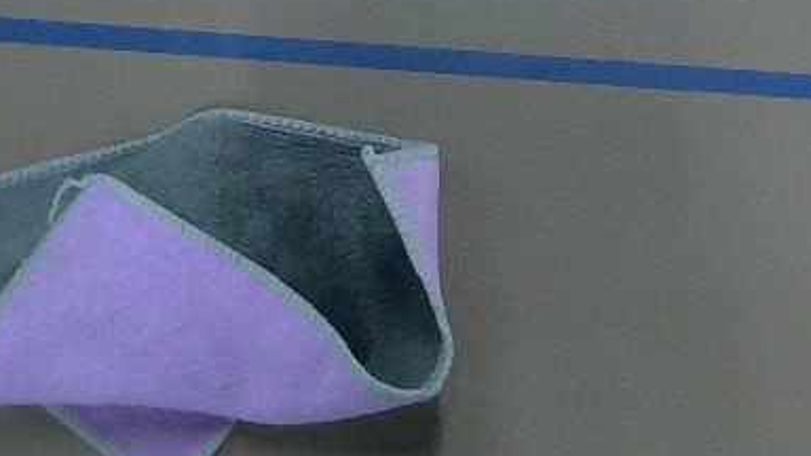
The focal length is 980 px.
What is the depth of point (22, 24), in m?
0.40
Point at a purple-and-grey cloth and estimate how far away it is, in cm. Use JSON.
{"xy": [210, 273], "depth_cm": 33.4}
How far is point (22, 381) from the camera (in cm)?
33.5
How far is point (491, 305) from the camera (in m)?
0.38
